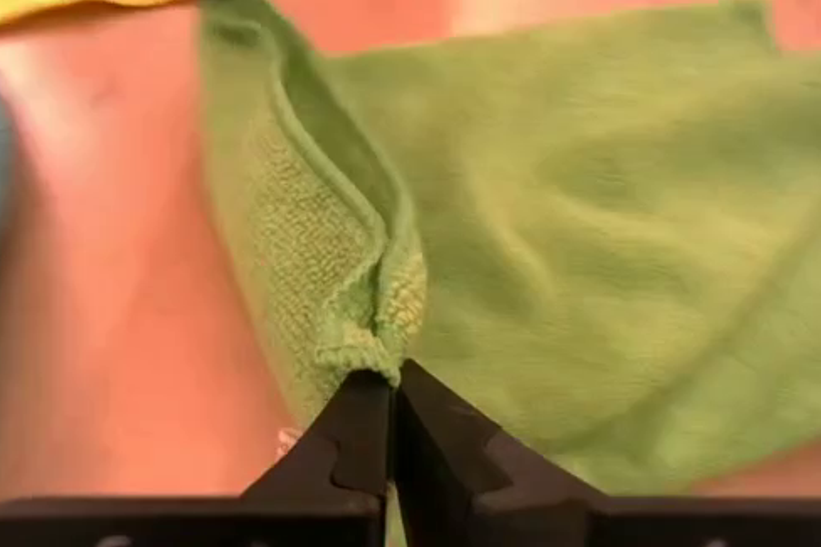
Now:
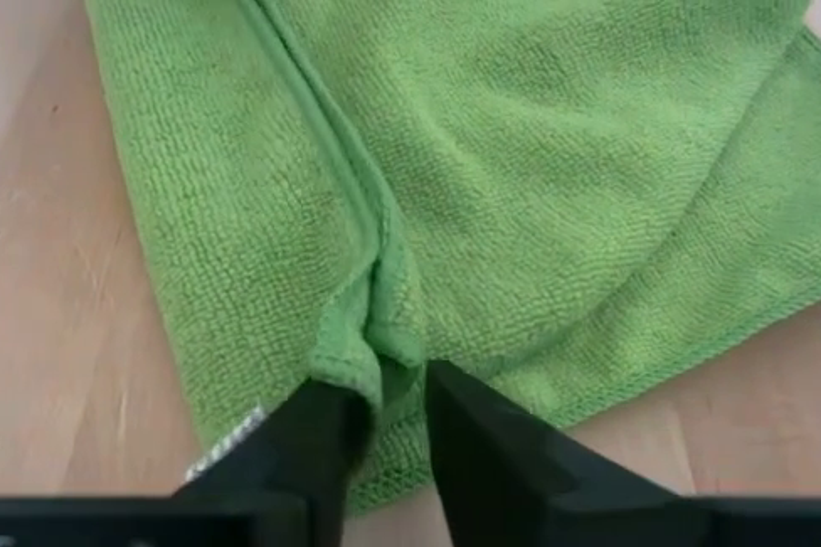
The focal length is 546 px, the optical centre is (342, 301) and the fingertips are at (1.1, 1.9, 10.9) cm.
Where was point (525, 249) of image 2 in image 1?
[577, 343]
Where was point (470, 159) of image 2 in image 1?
[533, 257]
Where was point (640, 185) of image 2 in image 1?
[691, 292]
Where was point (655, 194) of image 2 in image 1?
[706, 301]
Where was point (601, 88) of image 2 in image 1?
[661, 200]
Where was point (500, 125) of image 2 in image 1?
[563, 228]
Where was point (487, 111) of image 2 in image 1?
[552, 215]
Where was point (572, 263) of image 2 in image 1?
[621, 359]
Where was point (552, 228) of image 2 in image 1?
[604, 325]
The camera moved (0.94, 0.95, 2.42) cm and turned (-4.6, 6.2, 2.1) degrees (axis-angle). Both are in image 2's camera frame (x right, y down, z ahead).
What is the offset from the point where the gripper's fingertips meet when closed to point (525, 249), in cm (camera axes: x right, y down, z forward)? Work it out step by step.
In image 1: (577, 343)
Lens distortion: small
With the camera's turn undone = (577, 343) rotated by (4.6, -6.2, -2.1) degrees = (510, 291)
Disparity in y = 291 - 249 = 42 px
Pixels from centre = 291 - 301 = -10 px
Depth = (focal length * move down - pixels from centre * move ahead) / disparity = (546 * 0.95 - (-10) * 2.42) / 42 = (518.7 - (-24.2)) / 42 = 542.9 / 42 = 12.9 cm
Right of the camera = (x - centre x) * depth / focal length = (525 - 342) * 12.9 / 546 = 4.3 cm
Down from the camera = (y - centre y) * depth / focal length = (249 - 301) * 12.9 / 546 = -1.2 cm
From the fingertips = (right, down, depth) - fingertips = (4.3, -1.2, 12.9) - (1.1, 1.9, 10.9) = (3.2, -3.1, 2.0) cm
Is that point where the fingertips would close? no
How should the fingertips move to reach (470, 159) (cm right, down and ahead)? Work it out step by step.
In image 1: (533, 257)
Lens distortion: small
With the camera's turn undone = (533, 257) rotated by (4.6, -6.2, -2.1) degrees = (468, 209)
Disparity in y = 209 - 159 = 50 px
Pixels from centre = 209 - 301 = -92 px
Depth = (focal length * move down - pixels from centre * move ahead) / disparity = (546 * 0.95 - (-92) * 2.42) / 50 = (518.7 - (-222.64)) / 50 = 741.34 / 50 = 14.8 cm
Right of the camera = (x - centre x) * depth / focal length = (470 - 342) * 14.8 / 546 = 3.5 cm
Down from the camera = (y - centre y) * depth / focal length = (159 - 301) * 14.8 / 546 = -3.8 cm
From the fingertips = (right, down, depth) - fingertips = (3.5, -3.8, 14.8) - (1.1, 1.9, 10.9) = (2.4, -5.7, 3.9) cm
Is that point where the fingertips would close? no
